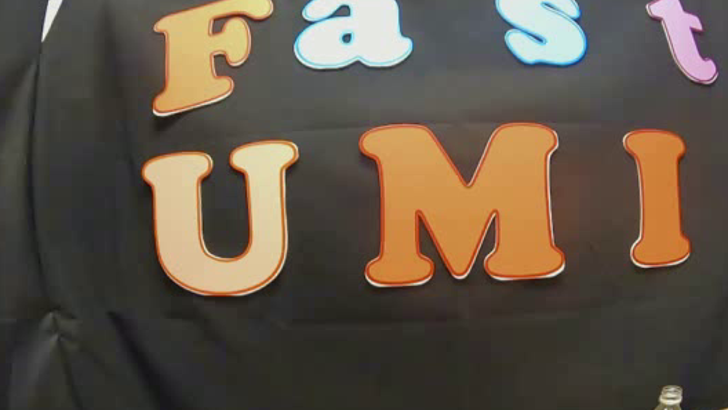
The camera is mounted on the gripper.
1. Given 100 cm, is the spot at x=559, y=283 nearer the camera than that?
Yes
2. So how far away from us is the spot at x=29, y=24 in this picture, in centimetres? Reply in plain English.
Along the camera's viewing axis, the spot at x=29, y=24 is 75.4 cm out.
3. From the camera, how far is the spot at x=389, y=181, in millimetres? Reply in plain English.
The spot at x=389, y=181 appears at a camera distance of 731 mm.
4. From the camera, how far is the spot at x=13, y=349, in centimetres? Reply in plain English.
From the viewpoint of this photo, the spot at x=13, y=349 is 56.1 cm away.
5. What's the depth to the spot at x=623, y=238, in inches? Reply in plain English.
Measured from the camera, the spot at x=623, y=238 is 27.9 in away.
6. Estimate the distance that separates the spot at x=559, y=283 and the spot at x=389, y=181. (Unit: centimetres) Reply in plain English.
Taking depth into account, the spot at x=559, y=283 and the spot at x=389, y=181 are 35.9 cm apart.
